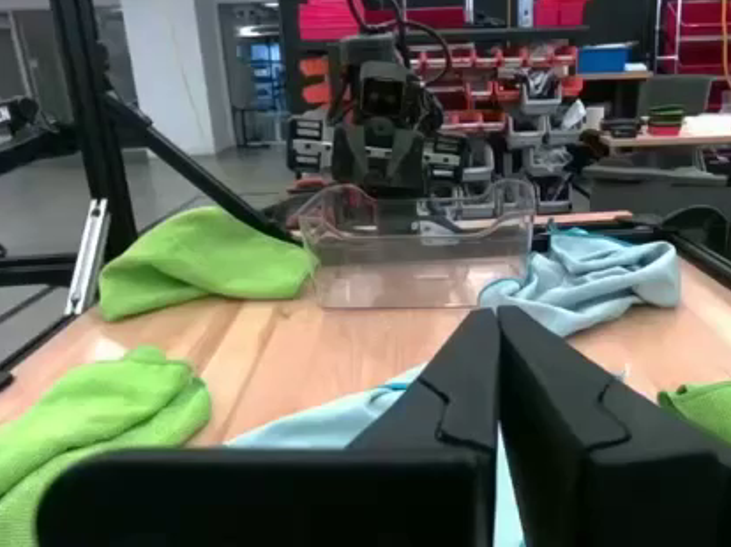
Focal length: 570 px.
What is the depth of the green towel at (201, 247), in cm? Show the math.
True size ≈ 10.6 cm
Edge pixels: (197, 208), (207, 294)
Size in pixels = sqrt((207 - 197)^2 + (294 - 208)^2) = 87 px
Depth = focal length * true size / size in pixels = 570 * 10.6 / 87 = 69.4 cm
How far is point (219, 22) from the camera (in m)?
5.56
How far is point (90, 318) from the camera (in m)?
0.62
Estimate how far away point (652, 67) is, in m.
4.76
